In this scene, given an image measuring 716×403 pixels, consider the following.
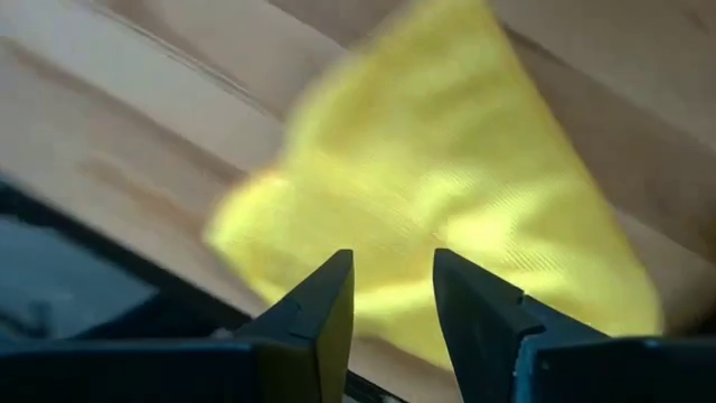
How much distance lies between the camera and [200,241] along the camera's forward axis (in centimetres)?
24.0

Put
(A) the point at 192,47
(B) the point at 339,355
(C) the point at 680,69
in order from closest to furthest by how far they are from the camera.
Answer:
(B) the point at 339,355 < (C) the point at 680,69 < (A) the point at 192,47

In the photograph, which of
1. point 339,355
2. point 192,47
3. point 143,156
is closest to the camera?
point 339,355

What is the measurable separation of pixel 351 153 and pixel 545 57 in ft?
0.338

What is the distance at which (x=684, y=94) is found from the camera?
16.6 cm

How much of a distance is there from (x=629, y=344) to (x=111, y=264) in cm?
30.5

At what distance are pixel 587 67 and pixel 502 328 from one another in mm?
157

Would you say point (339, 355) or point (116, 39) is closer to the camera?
point (339, 355)

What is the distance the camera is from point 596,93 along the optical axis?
172mm

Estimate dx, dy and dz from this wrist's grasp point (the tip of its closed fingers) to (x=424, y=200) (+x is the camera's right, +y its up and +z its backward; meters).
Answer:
(0.020, 0.019, -0.074)

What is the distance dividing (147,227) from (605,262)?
0.902 ft

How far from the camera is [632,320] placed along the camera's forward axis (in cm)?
17.3

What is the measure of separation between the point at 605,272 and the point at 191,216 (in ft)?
0.784

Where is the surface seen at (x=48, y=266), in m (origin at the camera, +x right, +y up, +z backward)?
(-0.235, -0.048, -0.267)

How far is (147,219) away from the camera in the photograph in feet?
0.793

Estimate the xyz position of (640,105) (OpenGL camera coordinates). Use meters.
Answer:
(0.131, 0.046, -0.170)

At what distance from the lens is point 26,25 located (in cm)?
20.8

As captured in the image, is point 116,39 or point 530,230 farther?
point 116,39

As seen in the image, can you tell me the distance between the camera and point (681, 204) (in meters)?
0.183

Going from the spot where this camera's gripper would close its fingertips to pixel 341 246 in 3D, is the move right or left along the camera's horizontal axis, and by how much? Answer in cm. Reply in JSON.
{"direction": "left", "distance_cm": 2.3}

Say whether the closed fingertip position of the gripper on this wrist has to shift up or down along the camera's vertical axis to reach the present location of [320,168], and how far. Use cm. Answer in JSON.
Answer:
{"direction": "up", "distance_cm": 3.6}

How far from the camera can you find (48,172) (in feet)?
0.793

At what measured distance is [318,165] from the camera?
0.190 m

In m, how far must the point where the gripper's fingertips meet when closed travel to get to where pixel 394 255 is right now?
0.078

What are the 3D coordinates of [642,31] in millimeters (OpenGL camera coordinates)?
(124, 76, -160)

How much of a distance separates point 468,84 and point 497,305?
134 mm

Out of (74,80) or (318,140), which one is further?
(74,80)
